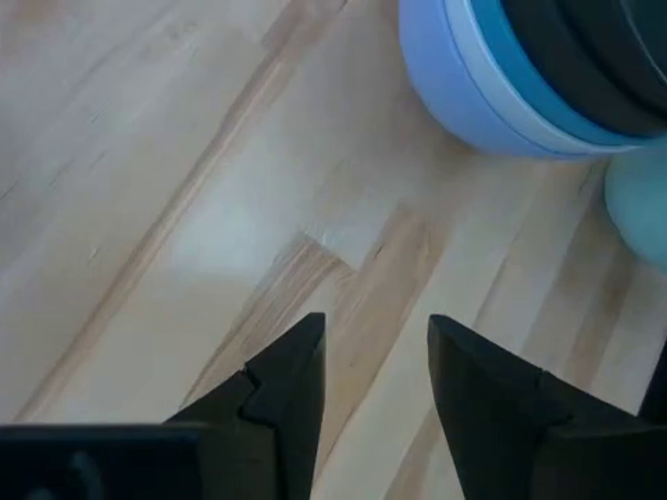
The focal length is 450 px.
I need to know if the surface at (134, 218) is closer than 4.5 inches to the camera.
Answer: no
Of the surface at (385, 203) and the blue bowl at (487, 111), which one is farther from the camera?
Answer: the surface at (385, 203)
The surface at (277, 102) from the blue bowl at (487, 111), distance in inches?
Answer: 4.0 inches
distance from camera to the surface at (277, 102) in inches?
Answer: 9.1 inches
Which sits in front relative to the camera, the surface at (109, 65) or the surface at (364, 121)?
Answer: the surface at (109, 65)
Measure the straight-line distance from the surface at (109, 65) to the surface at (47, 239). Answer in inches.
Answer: 3.1 inches
